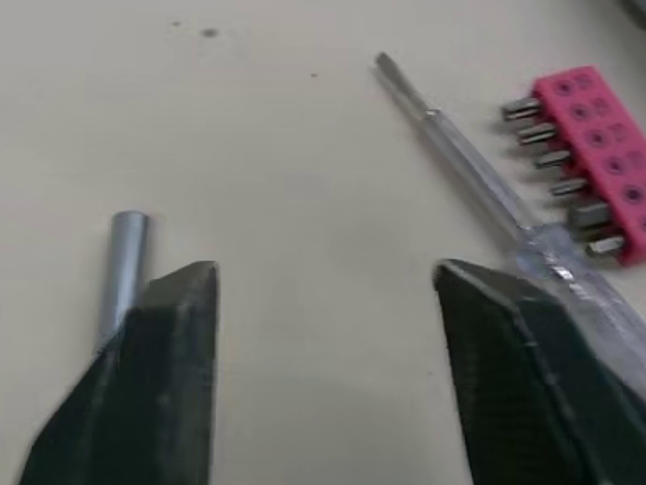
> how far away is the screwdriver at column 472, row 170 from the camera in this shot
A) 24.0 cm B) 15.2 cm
B
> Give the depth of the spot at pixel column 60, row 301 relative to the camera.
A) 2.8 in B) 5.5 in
B
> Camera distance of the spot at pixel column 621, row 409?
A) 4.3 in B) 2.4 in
B
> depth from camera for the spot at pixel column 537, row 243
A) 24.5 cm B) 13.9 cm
B
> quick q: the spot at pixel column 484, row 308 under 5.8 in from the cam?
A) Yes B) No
A
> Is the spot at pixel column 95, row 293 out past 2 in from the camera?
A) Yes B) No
A
